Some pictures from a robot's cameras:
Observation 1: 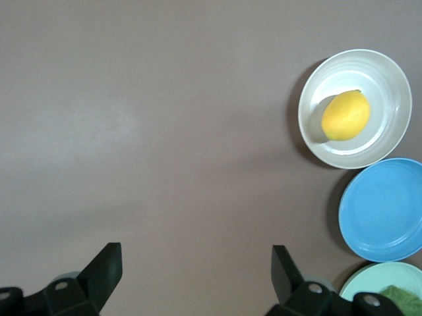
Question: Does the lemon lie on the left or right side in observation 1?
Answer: Right

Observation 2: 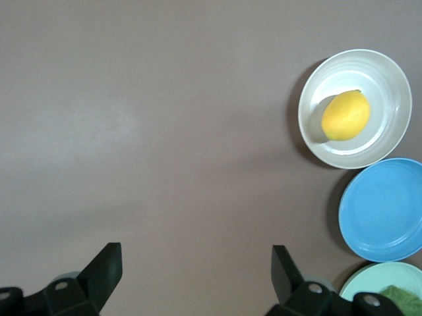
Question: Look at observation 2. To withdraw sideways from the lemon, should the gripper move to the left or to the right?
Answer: Left

